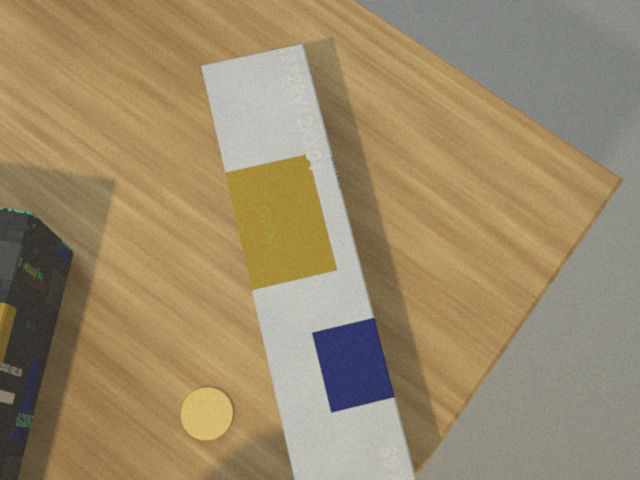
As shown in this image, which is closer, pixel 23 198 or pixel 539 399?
pixel 23 198

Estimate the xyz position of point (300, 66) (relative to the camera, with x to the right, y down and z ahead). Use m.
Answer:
(-0.008, -0.072, 0.368)

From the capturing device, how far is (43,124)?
1.318 feet

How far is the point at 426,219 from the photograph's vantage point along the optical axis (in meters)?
0.391

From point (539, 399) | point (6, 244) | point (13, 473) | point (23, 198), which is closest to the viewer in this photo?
point (6, 244)

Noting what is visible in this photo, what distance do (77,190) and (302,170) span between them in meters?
0.108

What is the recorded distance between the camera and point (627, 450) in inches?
44.76

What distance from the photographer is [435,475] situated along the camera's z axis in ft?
3.700

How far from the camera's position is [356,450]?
1.079ft

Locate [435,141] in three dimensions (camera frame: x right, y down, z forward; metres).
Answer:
(0.052, -0.045, 0.401)

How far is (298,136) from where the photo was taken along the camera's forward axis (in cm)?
36.1

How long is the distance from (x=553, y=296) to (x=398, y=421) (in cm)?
90.2

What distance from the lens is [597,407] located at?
1151 millimetres

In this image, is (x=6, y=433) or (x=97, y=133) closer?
(x=6, y=433)

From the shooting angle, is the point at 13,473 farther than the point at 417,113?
No

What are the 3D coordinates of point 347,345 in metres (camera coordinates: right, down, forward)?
(0.011, 0.040, 0.339)

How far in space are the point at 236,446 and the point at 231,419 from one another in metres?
0.011

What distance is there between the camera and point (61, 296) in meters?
0.379

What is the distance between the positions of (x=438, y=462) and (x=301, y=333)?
845 mm

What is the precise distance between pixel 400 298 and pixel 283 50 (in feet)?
0.382

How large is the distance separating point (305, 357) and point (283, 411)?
22 mm

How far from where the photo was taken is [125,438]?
0.366m

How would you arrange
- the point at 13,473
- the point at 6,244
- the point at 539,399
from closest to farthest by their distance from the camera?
the point at 6,244 → the point at 13,473 → the point at 539,399
